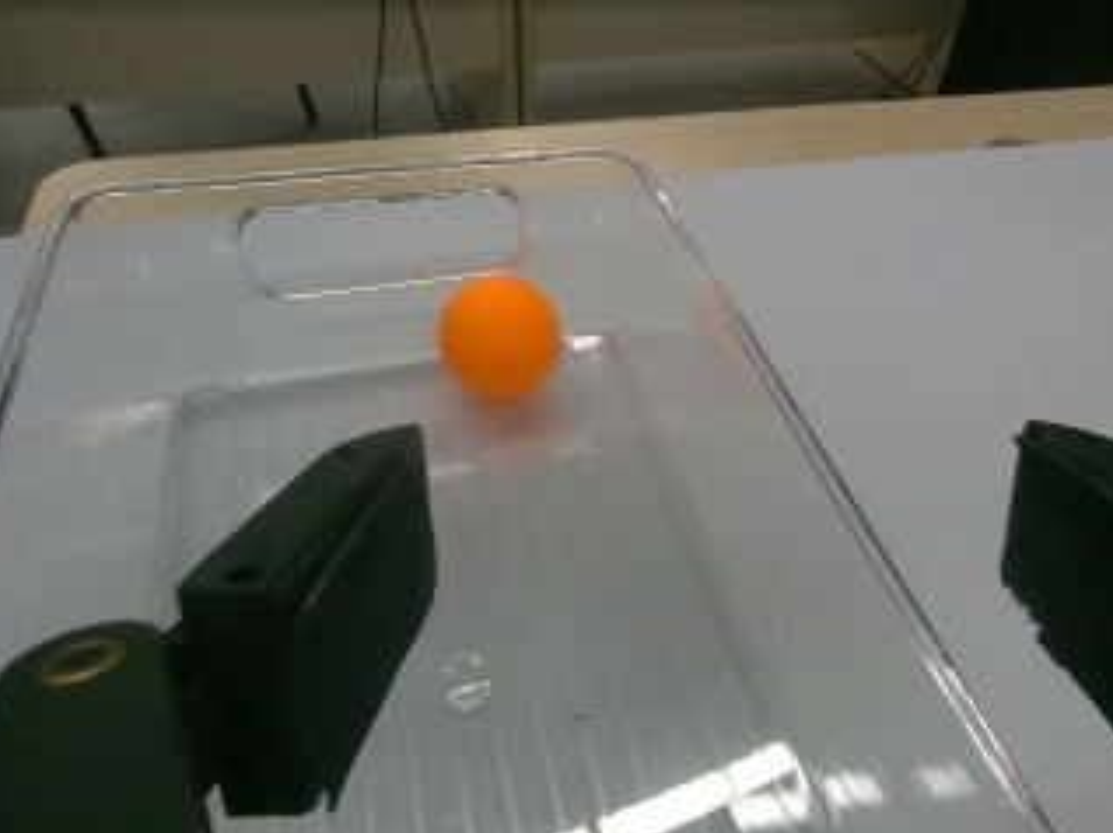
What would you say the width of the orange ping-pong ball is?
About 3.7 centimeters.
